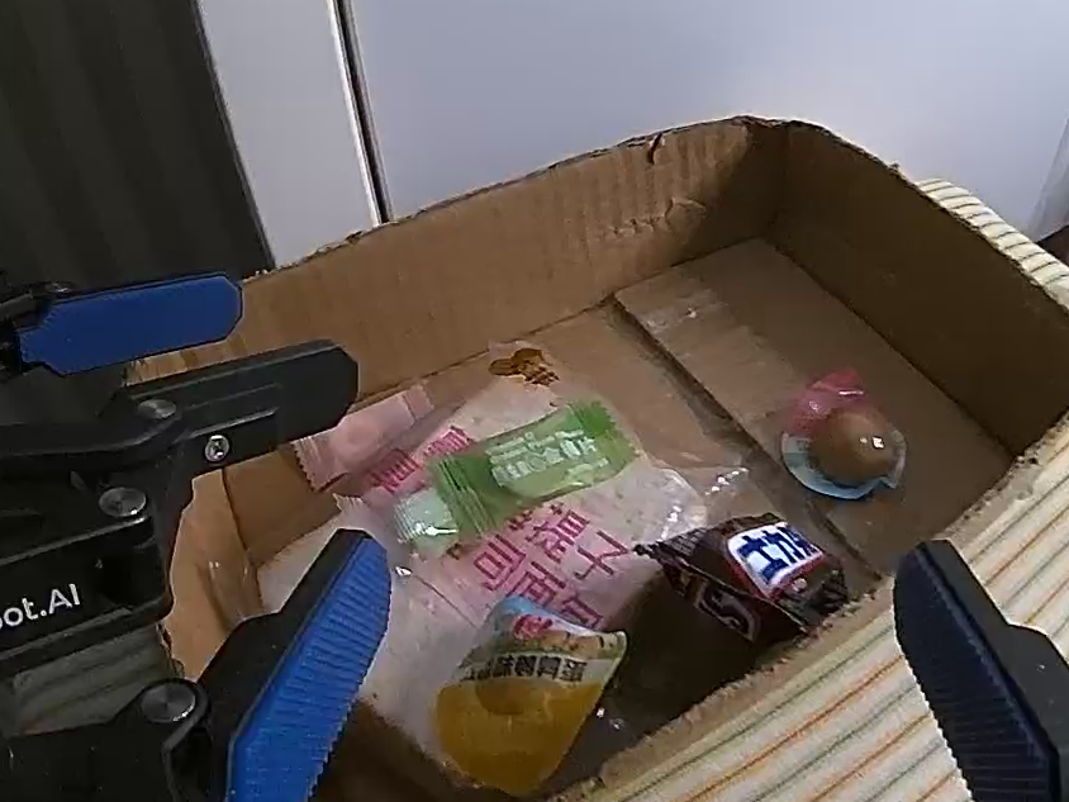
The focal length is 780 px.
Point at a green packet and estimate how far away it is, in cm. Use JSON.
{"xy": [578, 446], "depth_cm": 19.3}
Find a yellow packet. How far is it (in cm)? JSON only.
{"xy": [521, 698], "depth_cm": 13.9}
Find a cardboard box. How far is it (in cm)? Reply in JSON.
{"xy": [704, 269], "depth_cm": 31.6}
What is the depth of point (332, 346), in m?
0.147
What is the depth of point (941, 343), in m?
0.269
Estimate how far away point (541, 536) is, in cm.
18.4
